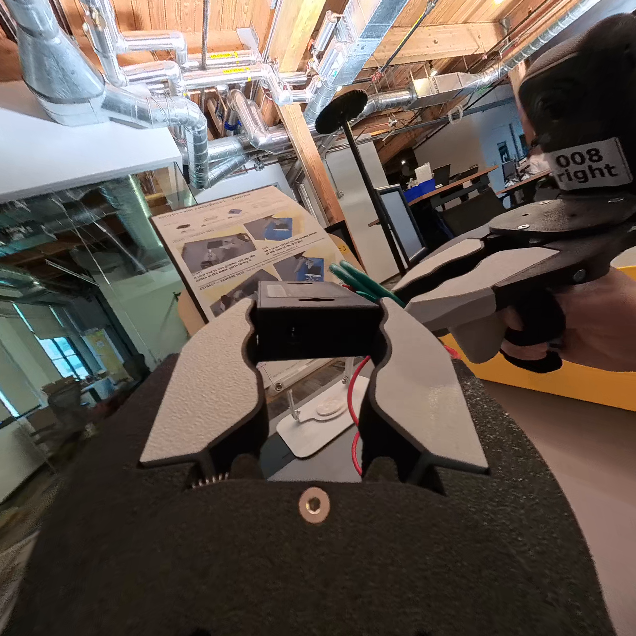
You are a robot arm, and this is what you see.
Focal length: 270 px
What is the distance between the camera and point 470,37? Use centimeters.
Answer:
around 414.0 cm
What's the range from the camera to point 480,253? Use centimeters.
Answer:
around 17.2 cm
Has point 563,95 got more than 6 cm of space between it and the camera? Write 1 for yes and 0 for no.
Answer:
1
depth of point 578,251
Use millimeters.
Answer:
around 131 mm
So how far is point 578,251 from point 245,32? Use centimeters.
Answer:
around 392.1 cm
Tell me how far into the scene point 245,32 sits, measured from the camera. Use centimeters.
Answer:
around 269.1 cm
